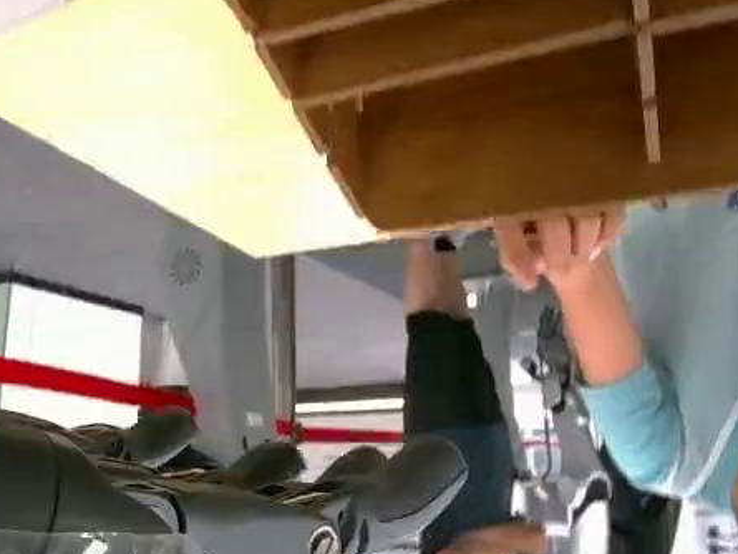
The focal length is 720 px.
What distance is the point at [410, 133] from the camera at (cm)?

Roughly 27.1 cm

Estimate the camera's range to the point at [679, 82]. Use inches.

Roughly 9.6 in

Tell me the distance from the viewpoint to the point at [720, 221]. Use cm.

Roughly 86.9 cm

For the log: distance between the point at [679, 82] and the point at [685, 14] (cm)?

Roughly 5.2 cm

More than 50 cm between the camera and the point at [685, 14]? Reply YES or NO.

NO

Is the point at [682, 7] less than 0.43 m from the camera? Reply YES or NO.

YES

